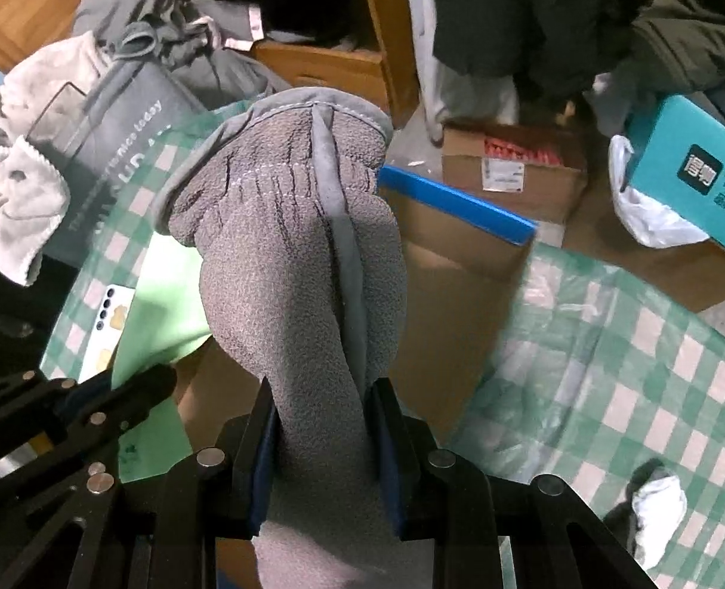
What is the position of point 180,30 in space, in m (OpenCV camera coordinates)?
(-0.376, -0.579, 0.572)

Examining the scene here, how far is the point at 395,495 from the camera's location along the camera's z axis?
69 mm

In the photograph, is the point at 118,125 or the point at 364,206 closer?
the point at 364,206

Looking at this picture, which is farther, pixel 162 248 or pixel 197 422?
pixel 197 422

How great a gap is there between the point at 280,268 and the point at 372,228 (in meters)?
0.032

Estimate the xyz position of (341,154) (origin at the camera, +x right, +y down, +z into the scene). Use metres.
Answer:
(-0.006, -0.046, 0.116)

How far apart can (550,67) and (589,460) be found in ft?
1.383

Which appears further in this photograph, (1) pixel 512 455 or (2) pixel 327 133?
(1) pixel 512 455

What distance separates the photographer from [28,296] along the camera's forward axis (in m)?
0.450

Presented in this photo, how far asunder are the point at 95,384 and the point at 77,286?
37.6cm

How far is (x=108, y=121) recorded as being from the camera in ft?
1.223

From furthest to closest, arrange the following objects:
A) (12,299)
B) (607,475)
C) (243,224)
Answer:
1. (12,299)
2. (607,475)
3. (243,224)

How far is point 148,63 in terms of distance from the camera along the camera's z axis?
1.237ft

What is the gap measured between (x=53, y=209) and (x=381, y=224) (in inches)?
17.57

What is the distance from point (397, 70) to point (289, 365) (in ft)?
2.401

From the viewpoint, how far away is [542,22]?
0.302m

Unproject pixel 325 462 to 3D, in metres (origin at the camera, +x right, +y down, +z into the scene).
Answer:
(-0.009, 0.043, 0.088)

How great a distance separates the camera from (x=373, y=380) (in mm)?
107

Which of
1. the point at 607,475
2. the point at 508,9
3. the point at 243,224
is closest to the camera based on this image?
the point at 243,224

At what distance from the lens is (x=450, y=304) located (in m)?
0.299

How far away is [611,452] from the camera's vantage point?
9.14 inches

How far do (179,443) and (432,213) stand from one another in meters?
0.209

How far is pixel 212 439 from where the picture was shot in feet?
0.999
